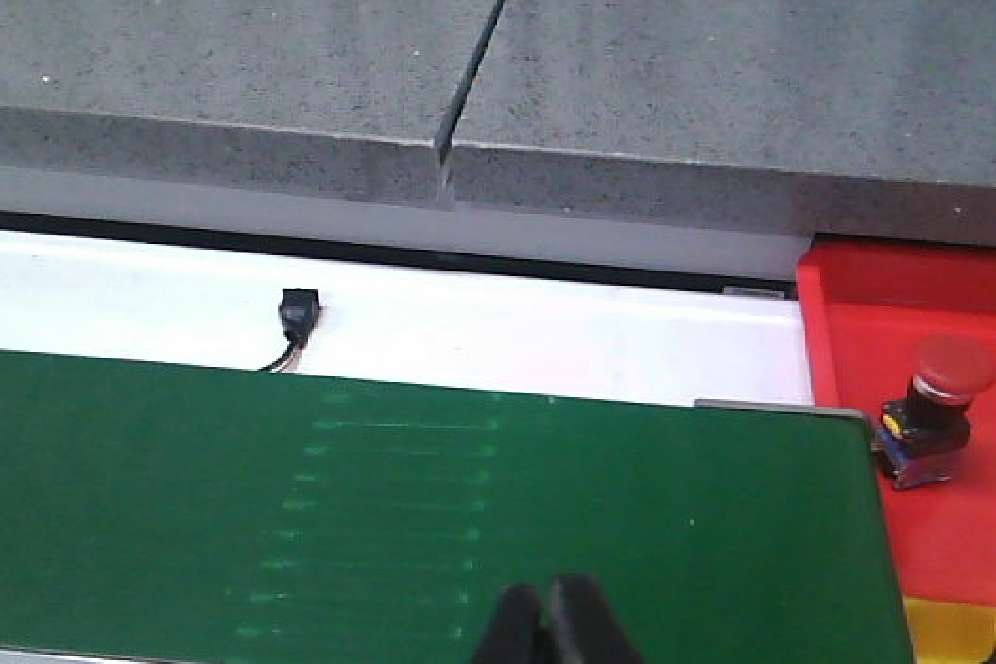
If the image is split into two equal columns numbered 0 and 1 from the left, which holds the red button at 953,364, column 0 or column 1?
Column 1
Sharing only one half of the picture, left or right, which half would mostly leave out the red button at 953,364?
Left
